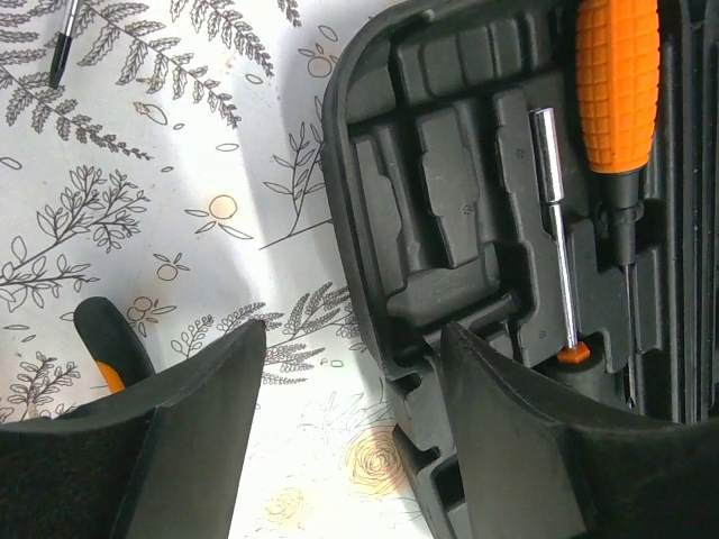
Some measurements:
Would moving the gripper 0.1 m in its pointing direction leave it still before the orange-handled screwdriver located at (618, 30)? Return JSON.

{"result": false}

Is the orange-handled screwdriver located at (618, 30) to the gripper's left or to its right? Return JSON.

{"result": "right"}

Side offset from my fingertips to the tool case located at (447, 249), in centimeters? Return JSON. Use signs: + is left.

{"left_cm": -3.3}

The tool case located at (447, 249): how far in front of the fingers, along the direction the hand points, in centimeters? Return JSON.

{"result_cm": 1.9}

